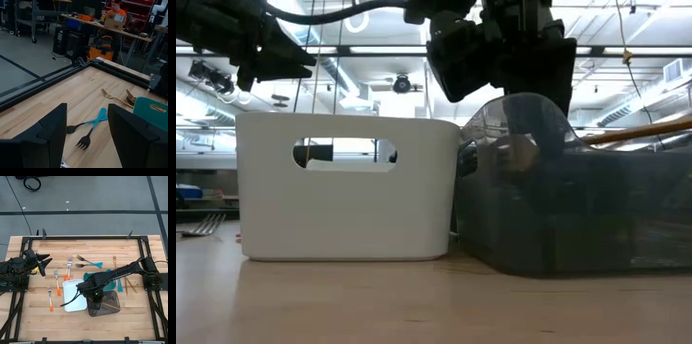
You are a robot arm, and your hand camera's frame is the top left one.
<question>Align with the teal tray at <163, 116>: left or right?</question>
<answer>right</answer>
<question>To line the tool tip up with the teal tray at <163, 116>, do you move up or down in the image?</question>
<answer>down</answer>
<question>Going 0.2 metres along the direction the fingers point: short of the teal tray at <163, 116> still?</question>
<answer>yep</answer>
